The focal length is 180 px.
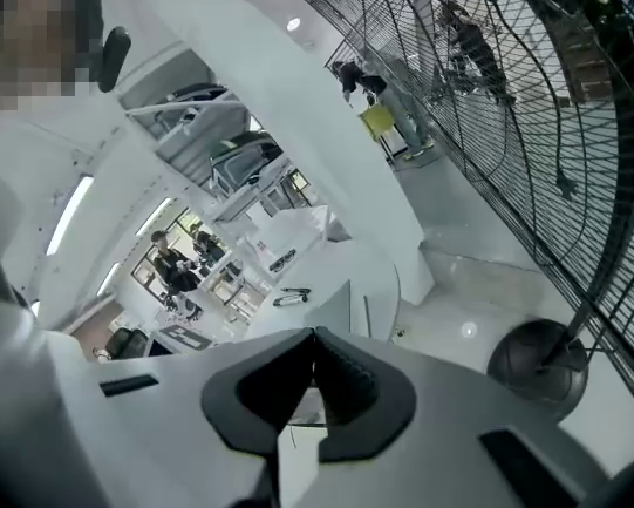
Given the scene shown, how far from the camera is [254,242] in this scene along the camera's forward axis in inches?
44.48

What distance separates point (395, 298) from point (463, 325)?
0.77m

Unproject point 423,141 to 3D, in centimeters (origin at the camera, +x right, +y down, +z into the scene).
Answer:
(118.9, -123.7, 157.0)

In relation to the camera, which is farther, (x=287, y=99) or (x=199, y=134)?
(x=199, y=134)

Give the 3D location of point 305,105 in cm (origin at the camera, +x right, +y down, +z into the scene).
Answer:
(-4.2, -51.5, 49.8)

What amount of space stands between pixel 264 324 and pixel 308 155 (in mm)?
592

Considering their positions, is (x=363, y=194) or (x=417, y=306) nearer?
(x=363, y=194)

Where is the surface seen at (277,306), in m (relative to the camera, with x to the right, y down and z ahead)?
(-0.124, 0.166, 0.539)

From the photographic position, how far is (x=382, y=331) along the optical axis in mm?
262

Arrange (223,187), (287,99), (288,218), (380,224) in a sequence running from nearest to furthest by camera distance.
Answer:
(287,99) < (380,224) < (223,187) < (288,218)

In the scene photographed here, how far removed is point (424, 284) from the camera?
2.963 ft

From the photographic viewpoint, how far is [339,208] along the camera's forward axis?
0.74 m

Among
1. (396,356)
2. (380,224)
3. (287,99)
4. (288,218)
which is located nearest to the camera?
(396,356)

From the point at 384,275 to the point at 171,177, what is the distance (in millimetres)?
848

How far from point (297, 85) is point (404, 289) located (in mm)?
1020

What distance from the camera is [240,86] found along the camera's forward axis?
48.6 centimetres

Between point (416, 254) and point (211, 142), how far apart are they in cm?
139.6

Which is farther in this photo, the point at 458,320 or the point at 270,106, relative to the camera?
the point at 458,320

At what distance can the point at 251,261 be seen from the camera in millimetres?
774

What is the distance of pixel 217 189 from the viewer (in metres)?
0.96

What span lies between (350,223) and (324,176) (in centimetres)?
24.7

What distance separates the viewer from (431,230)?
2.760ft

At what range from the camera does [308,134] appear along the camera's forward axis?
53.3 cm
